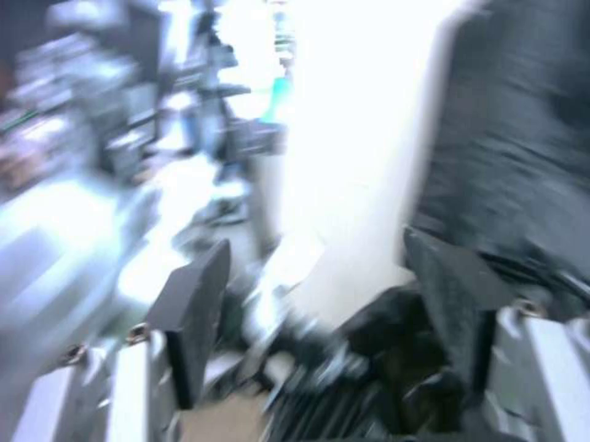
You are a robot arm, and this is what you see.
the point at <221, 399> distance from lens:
79 cm.
